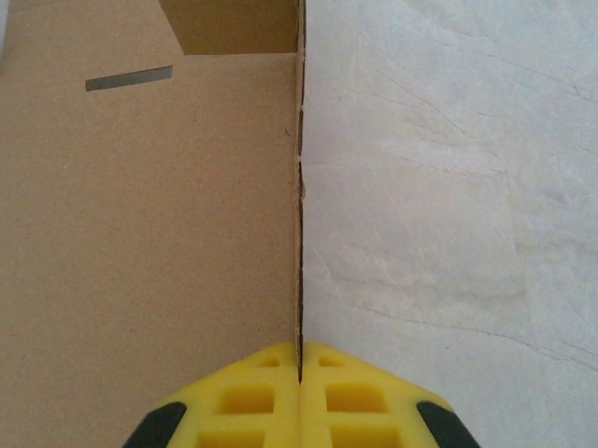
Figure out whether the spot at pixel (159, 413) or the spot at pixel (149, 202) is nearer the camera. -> The spot at pixel (159, 413)
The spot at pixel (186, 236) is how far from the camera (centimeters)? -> 15.0 cm
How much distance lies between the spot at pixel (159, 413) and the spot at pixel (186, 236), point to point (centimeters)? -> 9.5 cm
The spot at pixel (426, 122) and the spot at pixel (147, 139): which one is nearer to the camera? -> The spot at pixel (147, 139)
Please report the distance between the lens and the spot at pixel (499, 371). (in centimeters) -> 16.4 cm
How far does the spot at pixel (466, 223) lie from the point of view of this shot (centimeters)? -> 17.7 cm
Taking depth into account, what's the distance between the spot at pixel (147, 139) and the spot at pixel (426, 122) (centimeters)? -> 13.5 cm
